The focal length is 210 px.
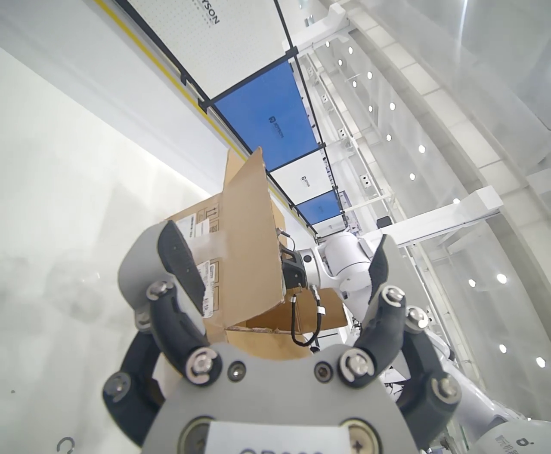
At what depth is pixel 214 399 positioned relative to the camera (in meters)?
0.052

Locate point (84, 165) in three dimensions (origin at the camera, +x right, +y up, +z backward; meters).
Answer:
(-0.320, 0.100, -0.315)

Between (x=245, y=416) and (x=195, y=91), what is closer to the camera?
(x=245, y=416)

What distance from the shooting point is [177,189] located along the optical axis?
1.656 feet

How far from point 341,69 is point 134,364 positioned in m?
8.220

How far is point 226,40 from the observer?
1.854 m

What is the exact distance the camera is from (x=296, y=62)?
2.209 metres

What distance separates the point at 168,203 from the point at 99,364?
31.4 centimetres

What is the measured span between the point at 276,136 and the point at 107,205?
2978 mm

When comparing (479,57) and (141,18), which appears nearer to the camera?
(141,18)

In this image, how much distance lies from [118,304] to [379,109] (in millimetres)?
7355

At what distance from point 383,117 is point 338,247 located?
705.5 centimetres

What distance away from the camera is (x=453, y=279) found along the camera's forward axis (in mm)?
5628

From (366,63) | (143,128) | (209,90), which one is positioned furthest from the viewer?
(366,63)

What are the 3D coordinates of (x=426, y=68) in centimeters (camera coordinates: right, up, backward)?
(341.2, 373.4, -448.5)

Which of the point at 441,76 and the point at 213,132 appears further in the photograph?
the point at 441,76

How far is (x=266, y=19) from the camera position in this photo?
1.772m

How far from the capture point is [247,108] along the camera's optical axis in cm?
253.4

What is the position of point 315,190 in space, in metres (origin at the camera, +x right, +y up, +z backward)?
(0.746, 0.774, -4.370)

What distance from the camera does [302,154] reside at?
3.410 metres

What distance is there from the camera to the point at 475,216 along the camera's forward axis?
165.08 inches

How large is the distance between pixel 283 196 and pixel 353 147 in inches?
125.72

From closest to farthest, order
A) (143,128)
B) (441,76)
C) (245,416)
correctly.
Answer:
(245,416) < (143,128) < (441,76)
